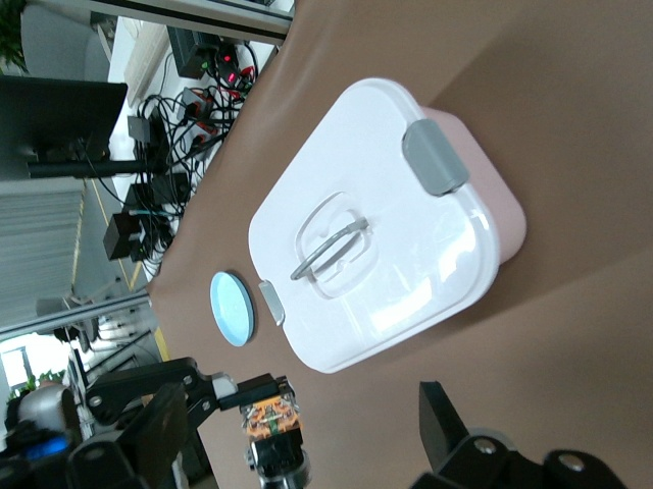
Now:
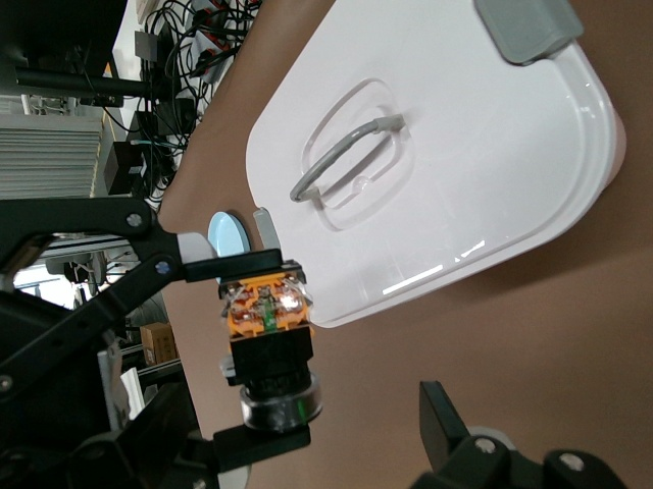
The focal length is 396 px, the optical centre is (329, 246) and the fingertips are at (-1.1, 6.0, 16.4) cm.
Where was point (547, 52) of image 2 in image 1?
[451, 189]
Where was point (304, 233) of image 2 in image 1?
[303, 300]
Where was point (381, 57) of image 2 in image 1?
[346, 178]
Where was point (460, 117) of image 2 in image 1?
[404, 225]
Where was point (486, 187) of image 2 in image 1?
[427, 271]
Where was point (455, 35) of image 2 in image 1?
[394, 171]
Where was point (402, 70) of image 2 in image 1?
[362, 189]
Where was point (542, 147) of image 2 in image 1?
[456, 248]
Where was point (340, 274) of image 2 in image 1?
[334, 331]
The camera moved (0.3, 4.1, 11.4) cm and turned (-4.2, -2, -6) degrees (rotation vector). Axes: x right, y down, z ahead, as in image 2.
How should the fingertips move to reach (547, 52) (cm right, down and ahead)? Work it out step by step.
Match in image 1: (451, 189)
Lens distortion: small
Corrected for the turn = (451, 189) rotated by (4.2, 2, 6) degrees = (475, 172)
Disparity in y = 172 − 52 = 120 px
Pixels from centre = 172 − 246 = -74 px
Depth = (focal length × move down − pixels from centre × move ahead) / disparity = (396 × 4.1 − (-74) × 11.4) / 120 = (1623.6 − (-843.6)) / 120 = 2467.2 / 120 = 20.6 cm
Right of the camera ≈ 11.5 cm
Down from the camera ≈ -10.2 cm
Offset = (right, down, depth) − fingertips = (11.5, -10.2, 20.6) − (-1.1, 6.0, 16.4) = (12.6, -16.2, 4.2) cm
Between the fingers? no
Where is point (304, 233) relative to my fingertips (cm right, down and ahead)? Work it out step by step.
Match in image 1: (303, 300)
Lens distortion: small
Corrected for the turn = (303, 300) rotated by (4.2, 2, 6) degrees = (313, 268)
Disparity in y = 268 − 233 = 35 px
Pixels from centre = 268 − 246 = 22 px
Depth = (focal length × move down − pixels from centre × move ahead) / disparity = (396 × 4.1 − 22 × 11.4) / 35 = (1623.6 − 250.8) / 35 = 1372.8 / 35 = 39.2 cm
Right of the camera = (x − centre x) × depth / focal length = (304 − 329) × 39.2 / 396 = -2.5 cm
Down from the camera = (y − centre y) × depth / focal length = (233 − 246) × 39.2 / 396 = -1.3 cm
Offset = (right, down, depth) − fingertips = (-2.5, -1.3, 39.2) − (-1.1, 6.0, 16.4) = (-1.4, -7.3, 22.8) cm
Between the fingers? no
